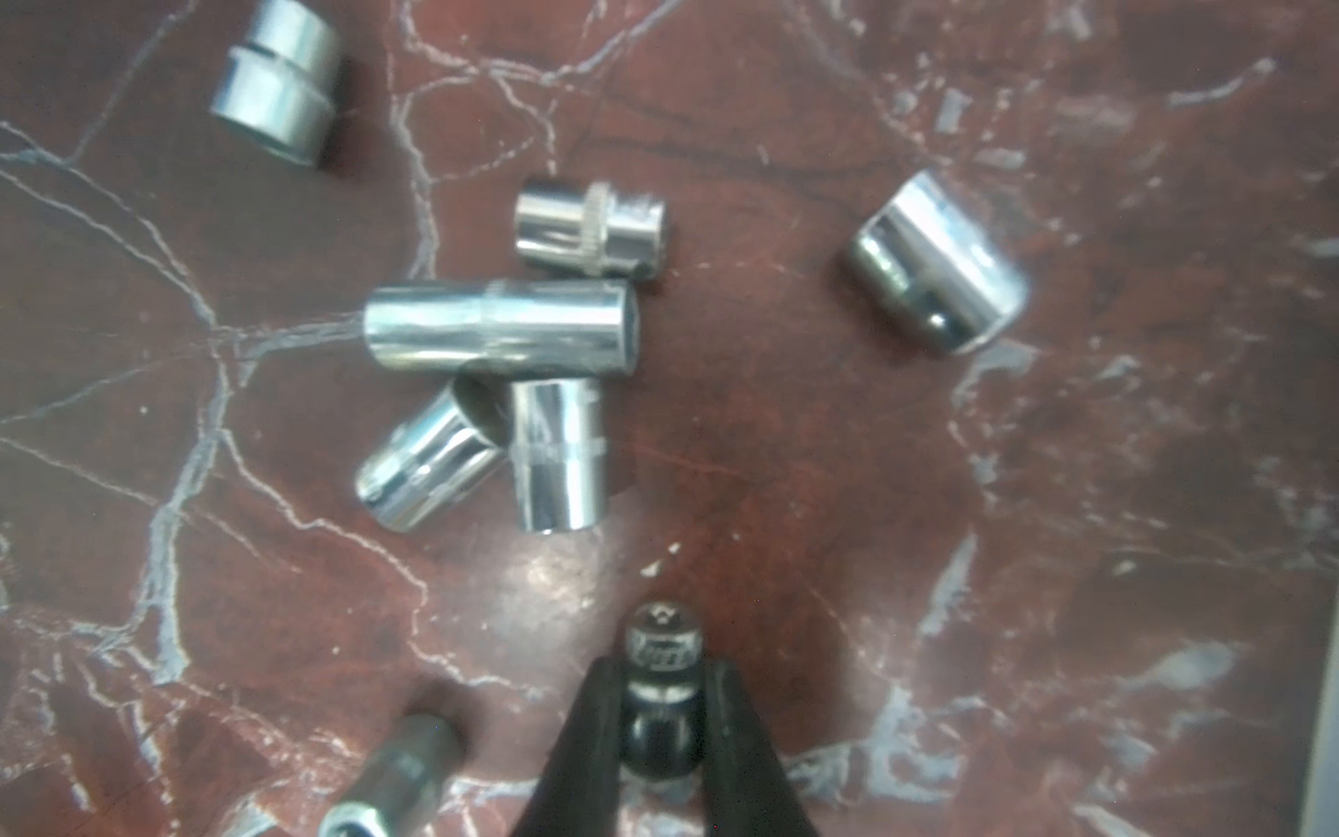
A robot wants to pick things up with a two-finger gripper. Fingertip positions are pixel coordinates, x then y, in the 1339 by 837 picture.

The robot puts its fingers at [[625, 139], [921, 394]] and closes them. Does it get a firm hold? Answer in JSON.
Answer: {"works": false, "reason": "slips"}

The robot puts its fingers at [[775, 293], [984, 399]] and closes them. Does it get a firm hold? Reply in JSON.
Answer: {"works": false, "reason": "slips"}

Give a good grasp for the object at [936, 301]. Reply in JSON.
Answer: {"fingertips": [[832, 360], [999, 193]]}

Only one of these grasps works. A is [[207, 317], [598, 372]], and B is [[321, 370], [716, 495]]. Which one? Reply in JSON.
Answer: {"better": "B", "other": "finger_hits_object"}

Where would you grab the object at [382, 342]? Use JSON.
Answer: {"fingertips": [[356, 329], [685, 407]]}

